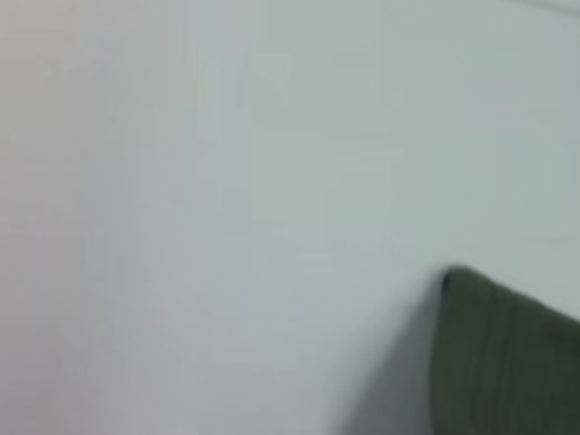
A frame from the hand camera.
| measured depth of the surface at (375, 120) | 30.6cm. |
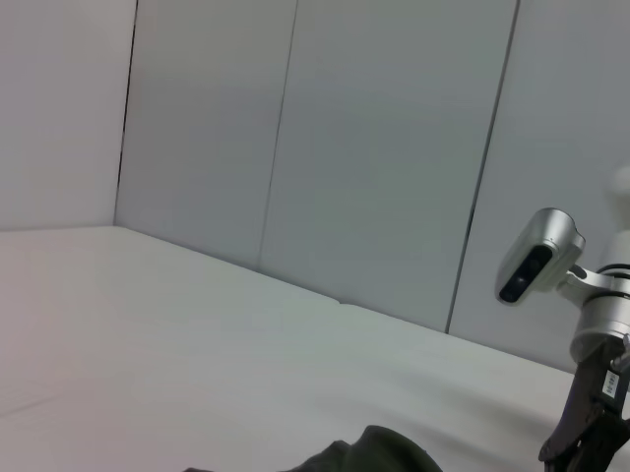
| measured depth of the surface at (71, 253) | 104.5cm. |
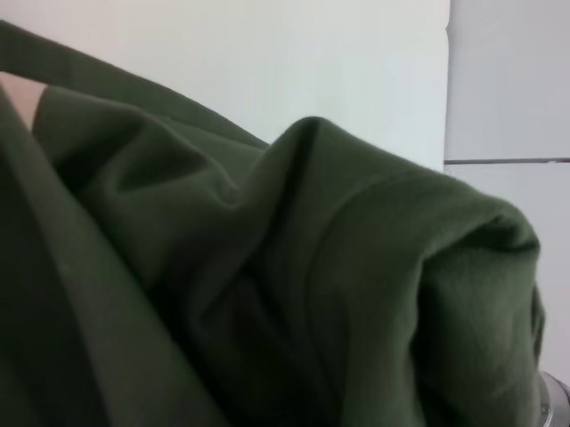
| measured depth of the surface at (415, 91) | 64.0cm. |
